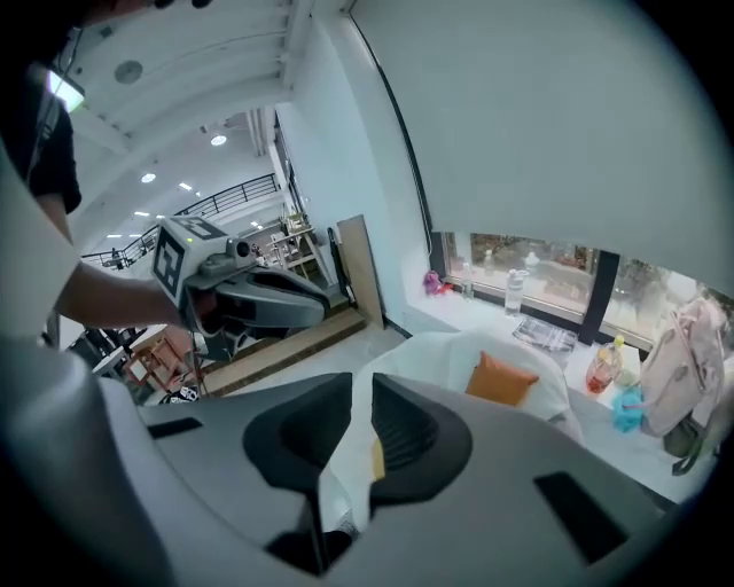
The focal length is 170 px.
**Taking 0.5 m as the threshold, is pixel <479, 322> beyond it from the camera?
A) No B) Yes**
B

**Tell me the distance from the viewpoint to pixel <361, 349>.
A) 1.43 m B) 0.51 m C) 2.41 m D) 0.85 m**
A

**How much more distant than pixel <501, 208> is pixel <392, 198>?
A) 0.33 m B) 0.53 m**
A

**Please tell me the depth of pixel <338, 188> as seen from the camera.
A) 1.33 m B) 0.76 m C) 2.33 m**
A

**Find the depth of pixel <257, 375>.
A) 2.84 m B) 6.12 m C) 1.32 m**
C

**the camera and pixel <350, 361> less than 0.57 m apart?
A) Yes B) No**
B

